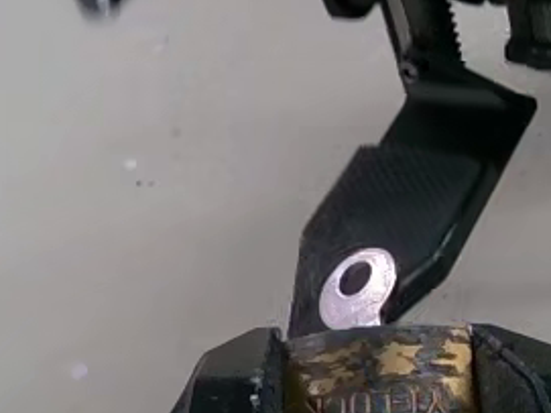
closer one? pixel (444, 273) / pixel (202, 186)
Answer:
pixel (444, 273)
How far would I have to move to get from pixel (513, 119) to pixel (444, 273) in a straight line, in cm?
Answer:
3.4
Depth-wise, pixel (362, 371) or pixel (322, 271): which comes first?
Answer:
pixel (362, 371)
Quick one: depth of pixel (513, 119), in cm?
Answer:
14.4
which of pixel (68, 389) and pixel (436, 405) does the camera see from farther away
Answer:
pixel (68, 389)
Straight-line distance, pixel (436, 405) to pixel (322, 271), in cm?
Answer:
4.8
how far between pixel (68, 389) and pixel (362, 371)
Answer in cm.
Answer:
15.5
